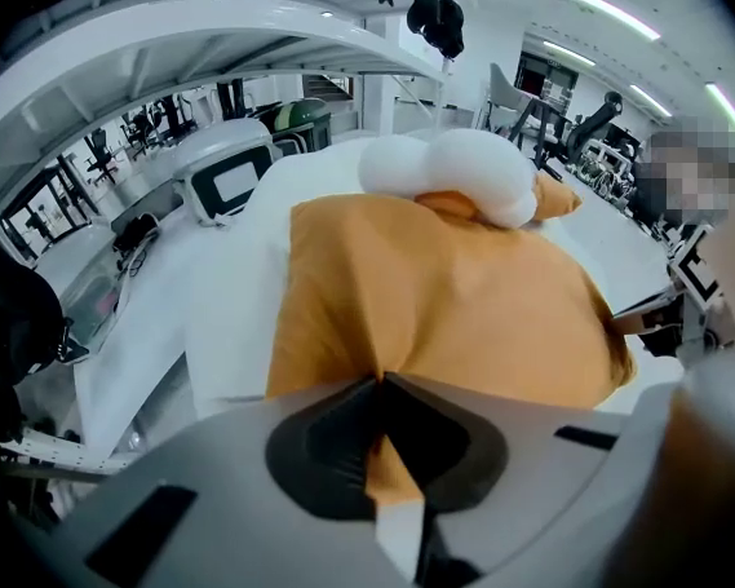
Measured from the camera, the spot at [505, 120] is 755 millimeters away.
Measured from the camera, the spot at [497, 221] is 267 millimeters away.
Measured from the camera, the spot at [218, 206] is 436 millimeters away.
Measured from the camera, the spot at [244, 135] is 377 millimeters away.
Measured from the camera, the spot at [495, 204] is 233 millimeters away.
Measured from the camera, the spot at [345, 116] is 1054 millimeters away.
